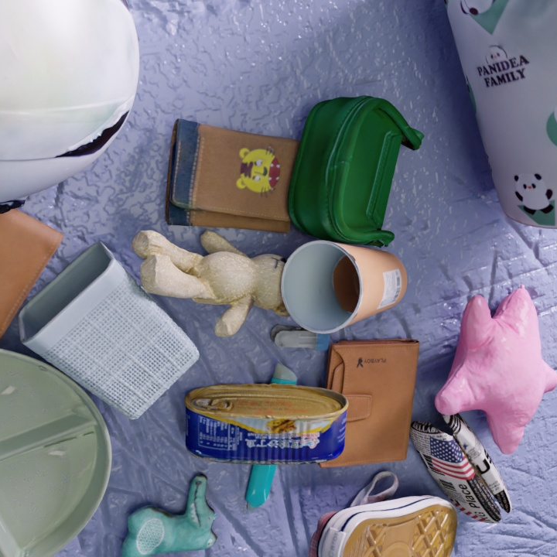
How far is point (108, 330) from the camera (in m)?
0.533
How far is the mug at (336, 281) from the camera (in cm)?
64.4
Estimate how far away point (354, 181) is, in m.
0.611
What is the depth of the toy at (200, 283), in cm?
59.7
